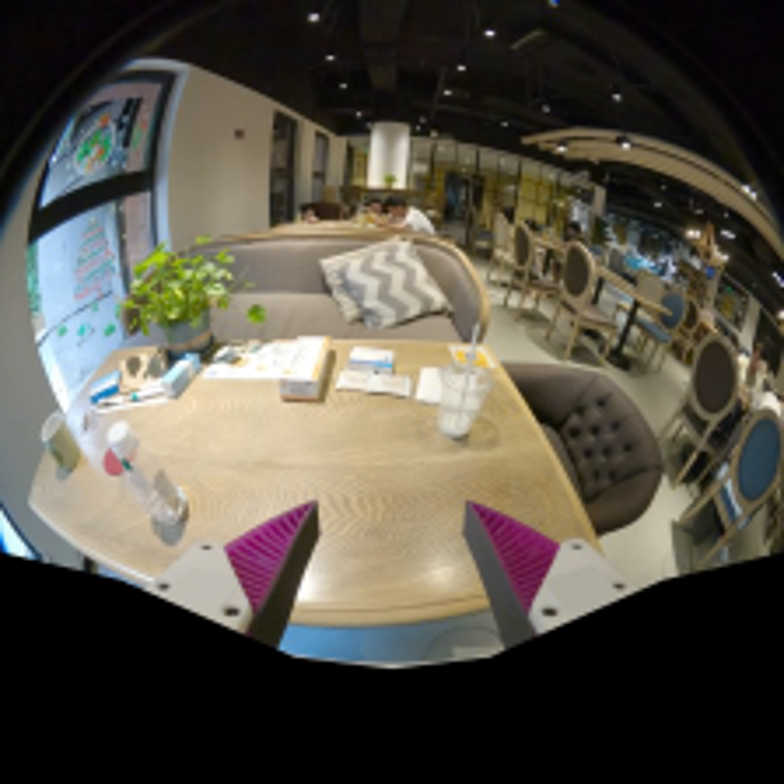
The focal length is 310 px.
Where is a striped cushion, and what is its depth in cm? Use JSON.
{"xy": [393, 281], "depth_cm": 129.8}
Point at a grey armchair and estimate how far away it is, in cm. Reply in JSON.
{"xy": [596, 435], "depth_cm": 77.5}
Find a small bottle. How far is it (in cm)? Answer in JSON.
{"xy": [166, 509], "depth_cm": 30.1}
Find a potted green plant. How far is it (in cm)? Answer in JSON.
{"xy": [176, 288], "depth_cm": 49.8}
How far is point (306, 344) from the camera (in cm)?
61.8
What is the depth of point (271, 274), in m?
1.45
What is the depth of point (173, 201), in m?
1.24
